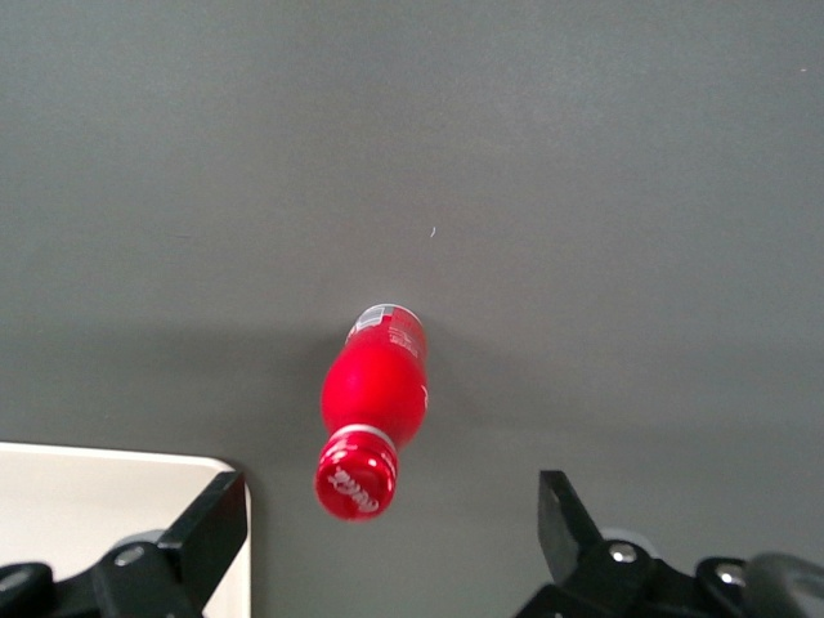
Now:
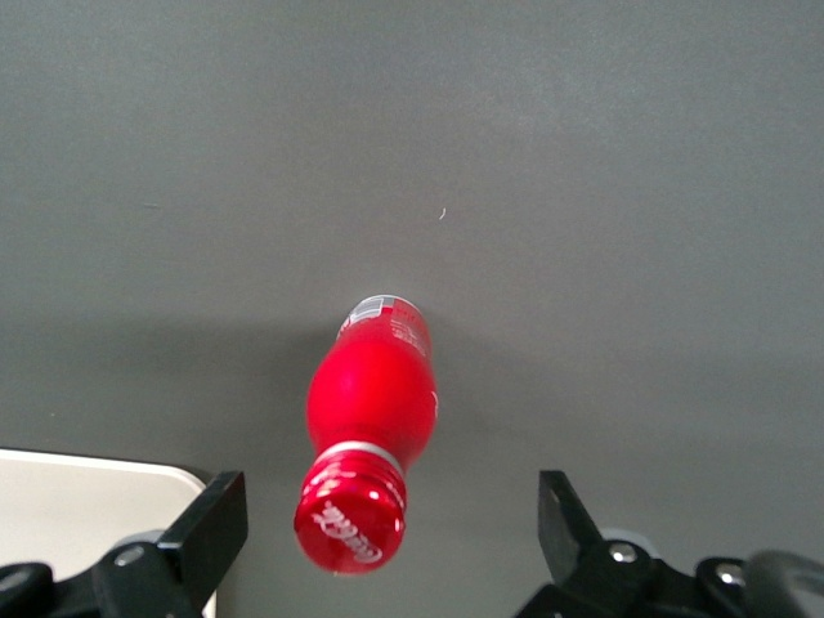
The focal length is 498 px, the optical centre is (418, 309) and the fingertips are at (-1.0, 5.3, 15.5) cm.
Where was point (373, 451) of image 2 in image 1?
[372, 432]
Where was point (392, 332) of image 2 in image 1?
[389, 338]
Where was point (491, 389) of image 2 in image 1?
[484, 385]
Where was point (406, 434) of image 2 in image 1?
[399, 420]
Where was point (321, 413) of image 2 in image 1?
[332, 404]
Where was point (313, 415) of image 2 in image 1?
[326, 405]
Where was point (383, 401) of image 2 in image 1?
[380, 394]
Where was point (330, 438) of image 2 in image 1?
[339, 422]
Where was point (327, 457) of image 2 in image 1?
[337, 436]
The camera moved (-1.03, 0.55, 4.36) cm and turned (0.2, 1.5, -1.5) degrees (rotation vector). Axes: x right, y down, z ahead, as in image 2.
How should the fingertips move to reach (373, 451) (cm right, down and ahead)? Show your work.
Same point in image 1: (372, 432)
Lens distortion: small
Without the rotation = (372, 432) rotated by (-0.2, -1.5, 1.5) degrees = (356, 433)
Parallax in y = 433 - 451 = -18 px
Pixels from centre = 433 - 309 = 124 px
Depth = (focal length * move down - pixels from centre * move ahead) / parallax = (498 * 0.55 - 124 * 4.36) / (-18) = (273.9 - 540.64) / (-18) = -266.74 / (-18) = 14.8 cm
Right of the camera = (x - centre x) * depth / focal length = (373 - 418) * 14.8 / 498 = -1.3 cm
Down from the camera = (y - centre y) * depth / focal length = (451 - 309) * 14.8 / 498 = 4.2 cm
Offset = (right, down, depth) - fingertips = (-1.3, 4.2, 14.8) - (-1.0, 5.3, 15.5) = (-0.3, -1.1, -0.7) cm
Would closing now pinch that exact spot? maybe
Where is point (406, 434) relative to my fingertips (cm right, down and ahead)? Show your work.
Same point in image 1: (399, 420)
Lens distortion: small
Without the rotation = (399, 420) rotated by (-0.2, -1.5, 1.5) degrees = (383, 421)
Parallax in x = 383 - 406 = -23 px
Pixels from centre = 383 - 418 = -35 px
Depth = (focal length * move right - pixels from centre * move ahead) / parallax = (498 * (-1.03) - (-35) * 4.36) / (-23) = (-512.94 - (-152.6)) / (-23) = -360.34 / (-23) = 15.7 cm
Right of the camera = (x - centre x) * depth / focal length = (406 - 418) * 15.7 / 498 = -0.4 cm
Down from the camera = (y - centre y) * depth / focal length = (434 - 309) * 15.7 / 498 = 3.9 cm
Offset = (right, down, depth) - fingertips = (-0.4, 3.9, 15.7) - (-1.0, 5.3, 15.5) = (0.6, -1.4, 0.2) cm
Would closing now pinch that exact spot? maybe
